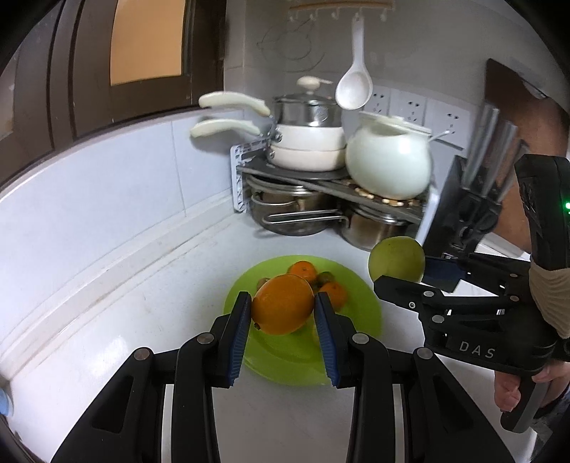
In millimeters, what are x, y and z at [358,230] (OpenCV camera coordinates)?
(147, -19, 408)

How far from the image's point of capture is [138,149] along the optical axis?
28.2 centimetres

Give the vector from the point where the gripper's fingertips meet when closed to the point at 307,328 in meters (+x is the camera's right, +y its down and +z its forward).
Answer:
(0.033, 0.084, 0.144)

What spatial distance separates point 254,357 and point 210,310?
0.352 ft

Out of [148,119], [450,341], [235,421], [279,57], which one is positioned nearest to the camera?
[450,341]

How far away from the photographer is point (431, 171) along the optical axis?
0.281m

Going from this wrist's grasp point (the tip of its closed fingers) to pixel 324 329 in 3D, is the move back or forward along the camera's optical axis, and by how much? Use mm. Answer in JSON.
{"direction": "back", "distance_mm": 40}

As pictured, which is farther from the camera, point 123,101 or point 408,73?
point 408,73

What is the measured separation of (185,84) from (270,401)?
1.871ft

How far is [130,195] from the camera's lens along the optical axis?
30.2 centimetres

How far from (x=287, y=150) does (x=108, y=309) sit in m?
0.430

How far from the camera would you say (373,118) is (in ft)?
0.865

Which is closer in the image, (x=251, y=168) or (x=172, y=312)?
(x=172, y=312)

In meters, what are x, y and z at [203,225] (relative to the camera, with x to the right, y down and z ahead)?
(-0.173, -0.030, 0.455)

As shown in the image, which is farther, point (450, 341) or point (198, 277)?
point (198, 277)

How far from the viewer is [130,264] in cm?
32.6

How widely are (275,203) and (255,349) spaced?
0.263m

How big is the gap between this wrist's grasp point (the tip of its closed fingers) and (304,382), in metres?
0.142

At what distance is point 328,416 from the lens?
0.179 metres

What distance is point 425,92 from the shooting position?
315mm

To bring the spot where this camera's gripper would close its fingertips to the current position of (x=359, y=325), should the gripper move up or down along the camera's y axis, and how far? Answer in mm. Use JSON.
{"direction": "down", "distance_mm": 83}

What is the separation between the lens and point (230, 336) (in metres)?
0.079

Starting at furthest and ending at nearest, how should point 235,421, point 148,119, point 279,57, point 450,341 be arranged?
point 279,57, point 148,119, point 235,421, point 450,341

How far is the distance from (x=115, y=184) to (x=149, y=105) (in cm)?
17.4

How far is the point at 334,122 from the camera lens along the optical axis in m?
0.367

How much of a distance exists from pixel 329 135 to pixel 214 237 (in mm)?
308

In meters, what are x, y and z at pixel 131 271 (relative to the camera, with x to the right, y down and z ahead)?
(-0.278, 0.058, 0.331)
